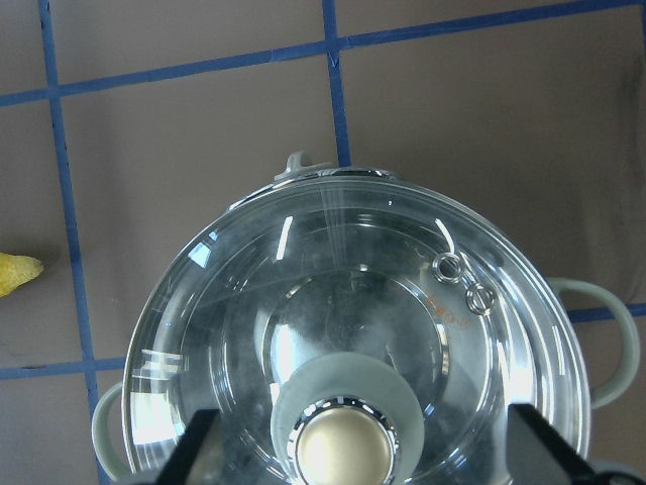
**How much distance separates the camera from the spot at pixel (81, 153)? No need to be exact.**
roughly 16 in

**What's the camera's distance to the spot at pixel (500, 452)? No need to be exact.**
roughly 11 in

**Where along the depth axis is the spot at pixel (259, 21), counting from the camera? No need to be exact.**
roughly 15 in

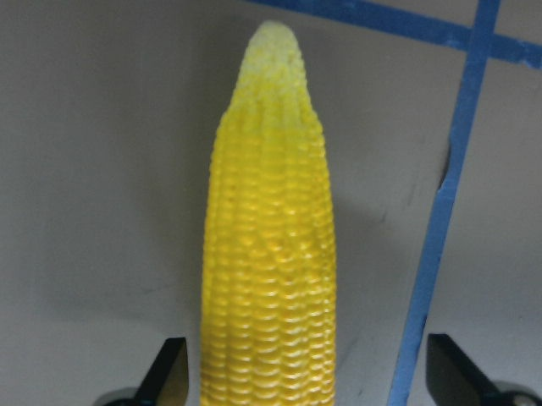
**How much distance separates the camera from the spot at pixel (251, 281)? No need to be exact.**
roughly 5 in

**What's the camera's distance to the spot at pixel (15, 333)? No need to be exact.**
roughly 6 in

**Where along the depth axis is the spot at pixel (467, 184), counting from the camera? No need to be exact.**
roughly 7 in

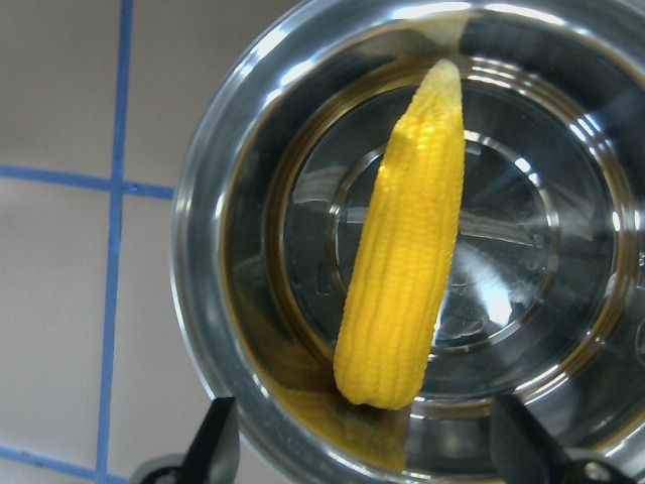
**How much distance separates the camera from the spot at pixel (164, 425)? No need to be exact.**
roughly 14 in

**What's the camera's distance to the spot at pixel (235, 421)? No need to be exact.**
roughly 6 in

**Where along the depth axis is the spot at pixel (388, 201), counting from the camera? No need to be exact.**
roughly 9 in

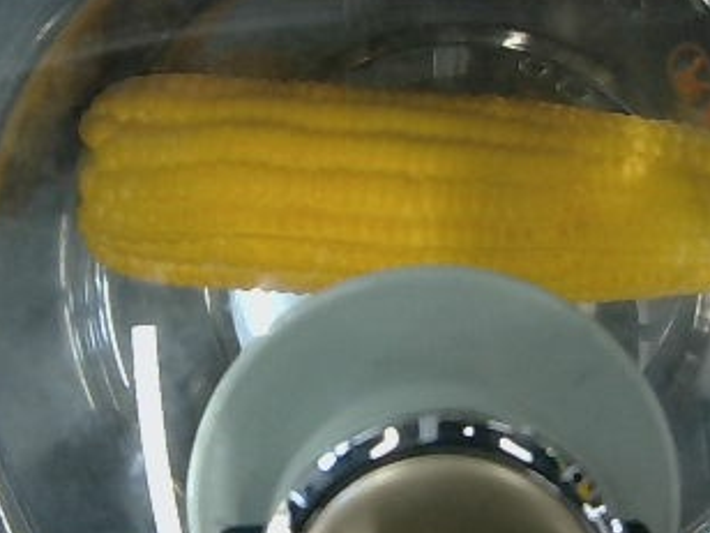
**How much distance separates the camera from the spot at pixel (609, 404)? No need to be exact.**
roughly 6 in

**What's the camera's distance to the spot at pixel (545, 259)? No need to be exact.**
roughly 9 in

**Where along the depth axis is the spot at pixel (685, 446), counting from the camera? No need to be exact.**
roughly 11 in

